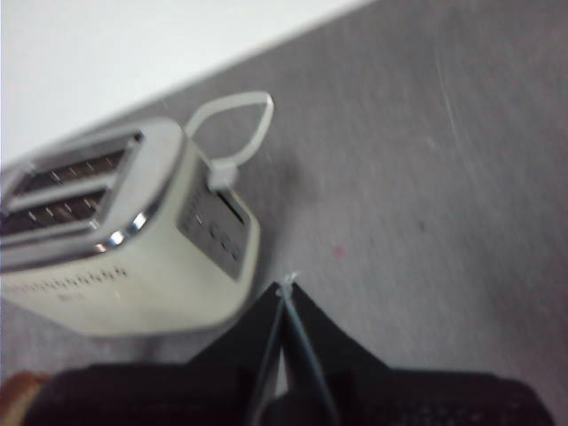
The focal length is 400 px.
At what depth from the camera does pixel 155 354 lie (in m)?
0.450

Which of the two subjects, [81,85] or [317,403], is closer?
[317,403]

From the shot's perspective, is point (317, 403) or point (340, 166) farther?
point (340, 166)

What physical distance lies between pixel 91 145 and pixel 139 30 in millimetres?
447

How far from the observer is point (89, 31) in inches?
29.22

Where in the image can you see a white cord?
(262, 128)

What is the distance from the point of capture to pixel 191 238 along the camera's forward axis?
0.341 metres

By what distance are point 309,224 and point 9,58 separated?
0.707 meters

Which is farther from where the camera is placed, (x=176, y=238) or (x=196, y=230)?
(x=196, y=230)

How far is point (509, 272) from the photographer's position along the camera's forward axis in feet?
1.150

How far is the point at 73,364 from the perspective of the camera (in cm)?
49.3

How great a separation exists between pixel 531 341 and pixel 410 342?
0.301 ft

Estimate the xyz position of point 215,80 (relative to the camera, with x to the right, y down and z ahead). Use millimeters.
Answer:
(-147, -255, 777)

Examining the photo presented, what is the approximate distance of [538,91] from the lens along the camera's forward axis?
450mm

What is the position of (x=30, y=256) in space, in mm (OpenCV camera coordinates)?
(-211, 37, 326)

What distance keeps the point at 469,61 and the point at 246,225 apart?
36.2 cm

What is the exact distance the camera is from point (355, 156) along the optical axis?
1.660 feet

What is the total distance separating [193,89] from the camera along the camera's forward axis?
0.793 m
